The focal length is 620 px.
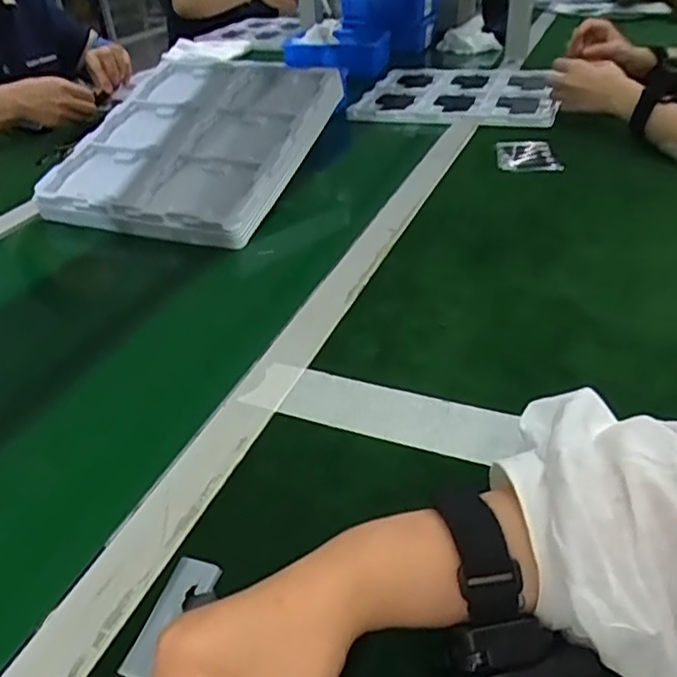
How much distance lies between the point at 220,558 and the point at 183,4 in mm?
1494

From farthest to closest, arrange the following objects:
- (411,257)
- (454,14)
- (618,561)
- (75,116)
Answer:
1. (454,14)
2. (75,116)
3. (411,257)
4. (618,561)

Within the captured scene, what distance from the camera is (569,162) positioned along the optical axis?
0.78 meters

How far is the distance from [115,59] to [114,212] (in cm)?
45.5

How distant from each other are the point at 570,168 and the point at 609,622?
25.05 inches

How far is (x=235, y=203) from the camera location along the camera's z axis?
65.9 centimetres

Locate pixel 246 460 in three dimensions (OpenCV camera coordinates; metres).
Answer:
(-0.061, 0.081, 0.410)

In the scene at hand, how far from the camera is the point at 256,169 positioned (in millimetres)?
693

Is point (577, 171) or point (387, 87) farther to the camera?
point (387, 87)

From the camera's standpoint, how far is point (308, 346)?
19.41 inches

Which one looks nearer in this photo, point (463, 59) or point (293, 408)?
point (293, 408)

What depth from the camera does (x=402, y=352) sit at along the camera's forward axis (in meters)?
0.48

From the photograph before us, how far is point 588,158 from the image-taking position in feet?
2.51

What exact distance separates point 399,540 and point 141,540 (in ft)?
0.55

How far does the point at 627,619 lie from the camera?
24.6 centimetres

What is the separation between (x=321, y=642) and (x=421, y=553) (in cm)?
5.7

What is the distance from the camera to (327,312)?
54.0cm

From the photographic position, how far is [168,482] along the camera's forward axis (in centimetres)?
39.8

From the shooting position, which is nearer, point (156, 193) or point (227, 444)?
point (227, 444)

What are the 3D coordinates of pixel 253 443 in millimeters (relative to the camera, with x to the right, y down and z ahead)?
(-58, 72, 420)

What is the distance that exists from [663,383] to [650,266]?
0.486 feet

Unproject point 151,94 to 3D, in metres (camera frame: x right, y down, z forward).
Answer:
(-0.253, -0.330, 0.833)

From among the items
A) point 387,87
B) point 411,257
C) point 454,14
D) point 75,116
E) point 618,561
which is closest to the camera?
point 618,561
